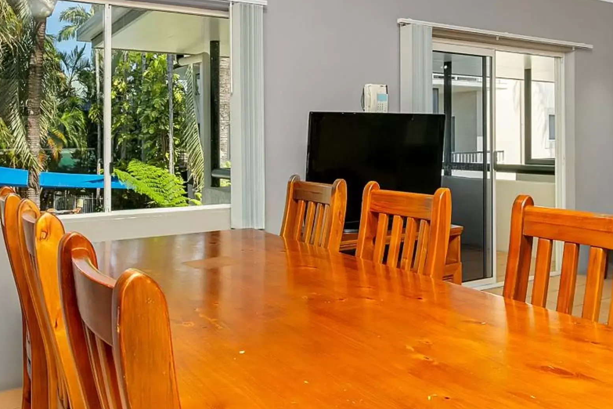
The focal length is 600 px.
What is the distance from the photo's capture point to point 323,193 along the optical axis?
2.41 m

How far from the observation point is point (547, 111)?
16.9 ft

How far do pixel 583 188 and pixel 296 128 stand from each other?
9.61ft

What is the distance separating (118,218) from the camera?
3.25 metres

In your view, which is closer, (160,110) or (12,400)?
(12,400)

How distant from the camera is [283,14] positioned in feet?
11.7

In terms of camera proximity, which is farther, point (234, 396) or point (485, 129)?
point (485, 129)

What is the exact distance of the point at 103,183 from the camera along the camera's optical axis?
3.27m

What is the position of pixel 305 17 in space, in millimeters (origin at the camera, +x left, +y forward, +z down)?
(4, 3671, -1188)

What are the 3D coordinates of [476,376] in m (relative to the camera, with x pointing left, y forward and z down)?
(-0.29, 1.07, 0.29)

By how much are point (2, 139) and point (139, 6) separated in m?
1.02

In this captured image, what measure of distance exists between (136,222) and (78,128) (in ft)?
1.96

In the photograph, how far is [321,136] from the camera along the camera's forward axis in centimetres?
353

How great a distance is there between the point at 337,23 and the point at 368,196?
6.43 feet

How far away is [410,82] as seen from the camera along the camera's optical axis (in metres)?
4.12

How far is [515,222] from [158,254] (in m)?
1.21

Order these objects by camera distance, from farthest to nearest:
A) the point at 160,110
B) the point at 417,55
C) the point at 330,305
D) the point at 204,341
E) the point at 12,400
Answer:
the point at 417,55 → the point at 160,110 → the point at 12,400 → the point at 330,305 → the point at 204,341

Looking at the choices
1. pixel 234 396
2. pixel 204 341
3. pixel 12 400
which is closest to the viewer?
pixel 234 396

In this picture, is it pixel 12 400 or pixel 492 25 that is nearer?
pixel 12 400

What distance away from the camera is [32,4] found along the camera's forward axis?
2.98 metres

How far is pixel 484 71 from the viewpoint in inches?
187

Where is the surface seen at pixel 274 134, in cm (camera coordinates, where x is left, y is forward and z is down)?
(20, 362, -44)

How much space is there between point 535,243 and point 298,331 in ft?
14.1
